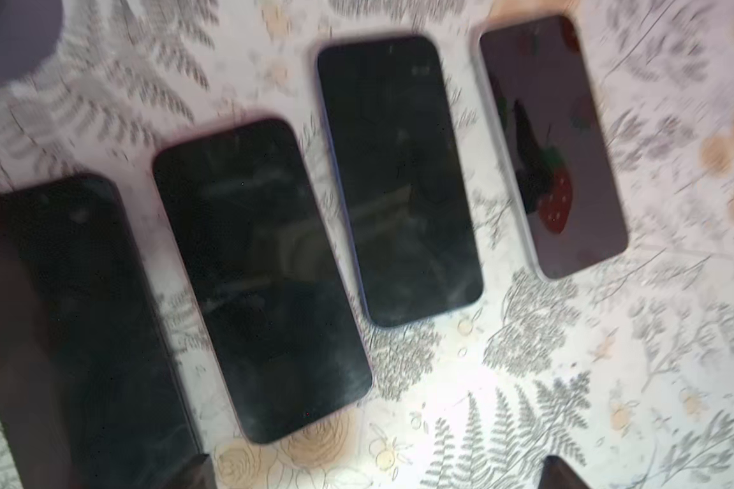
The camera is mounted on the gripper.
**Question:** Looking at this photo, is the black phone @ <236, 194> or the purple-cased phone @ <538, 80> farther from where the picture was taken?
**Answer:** purple-cased phone

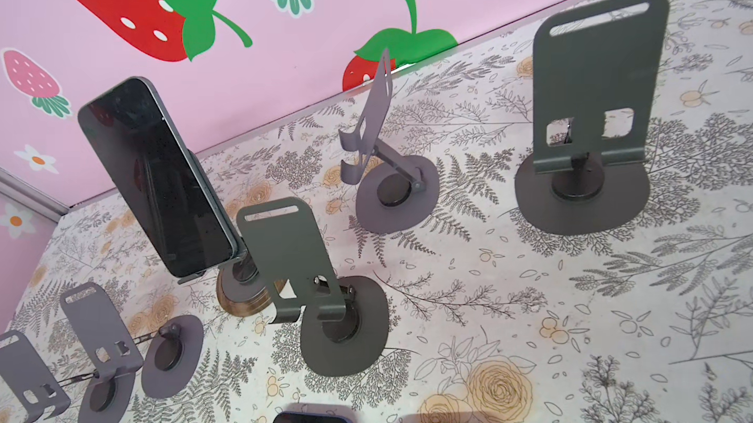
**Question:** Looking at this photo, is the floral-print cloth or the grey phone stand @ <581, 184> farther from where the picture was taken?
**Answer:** grey phone stand

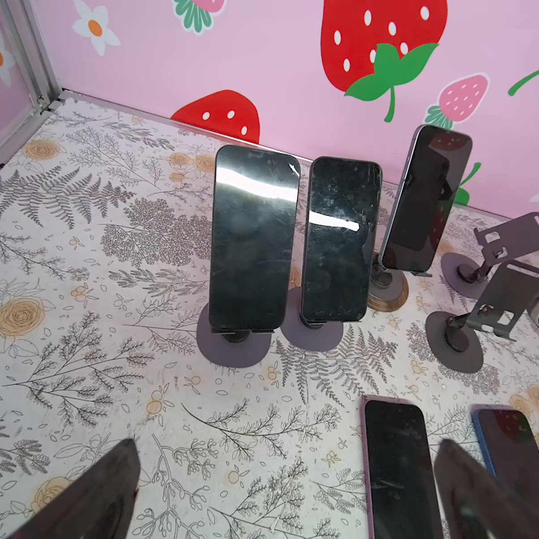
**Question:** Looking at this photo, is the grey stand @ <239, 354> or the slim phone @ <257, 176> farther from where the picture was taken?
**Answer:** grey stand

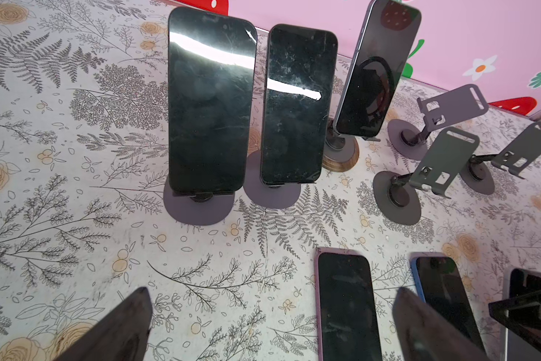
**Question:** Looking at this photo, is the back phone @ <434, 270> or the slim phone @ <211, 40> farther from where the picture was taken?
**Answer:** back phone

